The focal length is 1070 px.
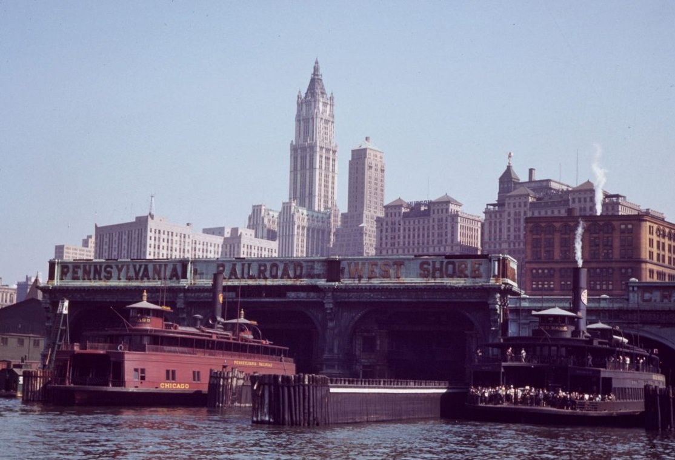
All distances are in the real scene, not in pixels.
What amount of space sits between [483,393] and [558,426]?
553 cm

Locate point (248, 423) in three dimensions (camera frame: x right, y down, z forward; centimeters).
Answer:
(-563, 1229, 6775)

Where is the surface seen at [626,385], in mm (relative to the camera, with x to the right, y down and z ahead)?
(20548, 11083, 76062)

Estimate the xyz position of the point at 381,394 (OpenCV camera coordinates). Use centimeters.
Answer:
(302, 1130, 7356)

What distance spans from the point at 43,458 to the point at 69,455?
144 centimetres

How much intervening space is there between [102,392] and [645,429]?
39.1 m

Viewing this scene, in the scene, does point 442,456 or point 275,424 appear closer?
point 442,456

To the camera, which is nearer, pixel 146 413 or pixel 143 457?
pixel 143 457

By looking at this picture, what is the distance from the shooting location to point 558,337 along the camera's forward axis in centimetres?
7844

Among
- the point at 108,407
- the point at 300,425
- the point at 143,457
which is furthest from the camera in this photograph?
the point at 108,407

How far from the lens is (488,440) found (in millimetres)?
61719

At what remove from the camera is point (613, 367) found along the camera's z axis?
74875mm

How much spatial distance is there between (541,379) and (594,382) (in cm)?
395

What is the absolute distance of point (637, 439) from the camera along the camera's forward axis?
6475 centimetres

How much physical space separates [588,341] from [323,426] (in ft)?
72.2

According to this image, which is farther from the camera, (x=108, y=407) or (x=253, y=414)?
(x=108, y=407)

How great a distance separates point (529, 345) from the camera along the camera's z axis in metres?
77.7

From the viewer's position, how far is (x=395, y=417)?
74.6m

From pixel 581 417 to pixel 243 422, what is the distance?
73.7 ft

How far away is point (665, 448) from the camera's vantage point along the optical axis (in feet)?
194

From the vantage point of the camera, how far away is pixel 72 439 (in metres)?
55.6

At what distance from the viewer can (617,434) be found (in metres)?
68.1

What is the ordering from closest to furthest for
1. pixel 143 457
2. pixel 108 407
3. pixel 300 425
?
pixel 143 457, pixel 300 425, pixel 108 407
